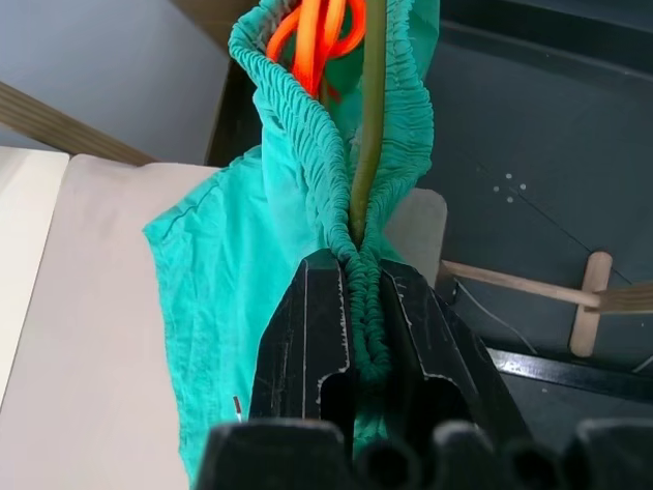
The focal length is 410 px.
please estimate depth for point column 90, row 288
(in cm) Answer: Roughly 38.8 cm.
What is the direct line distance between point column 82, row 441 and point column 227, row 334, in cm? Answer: Roughly 17.1 cm in a straight line.
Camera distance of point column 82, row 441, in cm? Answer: Around 35.4 cm.
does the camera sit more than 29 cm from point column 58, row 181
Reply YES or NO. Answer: YES
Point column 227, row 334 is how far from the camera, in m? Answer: Roughly 0.327 m from the viewpoint.
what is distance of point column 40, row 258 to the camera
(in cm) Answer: Looks like 42.0 cm.
